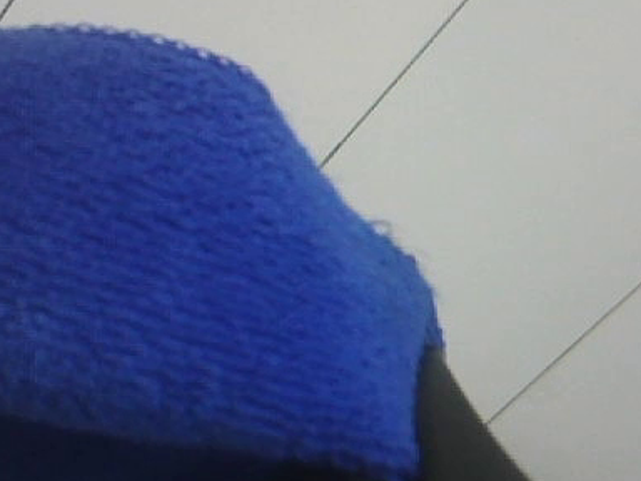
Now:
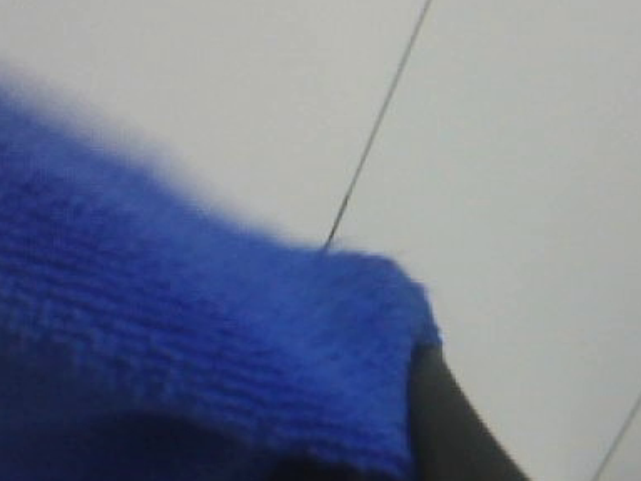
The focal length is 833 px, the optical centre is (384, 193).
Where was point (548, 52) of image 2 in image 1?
[549, 85]
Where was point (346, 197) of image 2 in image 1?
[347, 146]
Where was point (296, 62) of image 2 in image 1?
[345, 22]
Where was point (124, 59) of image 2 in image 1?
out of view
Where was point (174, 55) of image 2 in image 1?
out of view
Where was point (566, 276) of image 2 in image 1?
[502, 269]
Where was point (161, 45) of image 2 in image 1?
out of view
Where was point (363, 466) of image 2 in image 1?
on the gripper
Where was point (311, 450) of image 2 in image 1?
on the gripper
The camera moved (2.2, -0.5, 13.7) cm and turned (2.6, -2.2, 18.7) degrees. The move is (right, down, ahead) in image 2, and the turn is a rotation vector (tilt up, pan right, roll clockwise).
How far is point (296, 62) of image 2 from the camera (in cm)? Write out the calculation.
Match in image 1: (345, 22)
Lens distortion: small
Corrected for the turn = (345, 22) rotated by (-2.6, 2.2, -18.7) degrees = (330, 77)
Shift in x = 330 - 296 = 34 px
Pixels from centre = 330 - 384 = -54 px
Depth = (focal length * move right - pixels from centre * move ahead) / shift = (833 * 2.2 - (-54) * 13.7) / 34 = (1832.6 - (-739.8)) / 34 = 2572.4 / 34 = 75.7 cm
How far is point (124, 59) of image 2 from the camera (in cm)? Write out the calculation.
Match in image 1: out of view, so can't triangulate
Depth ~ 78.0 cm
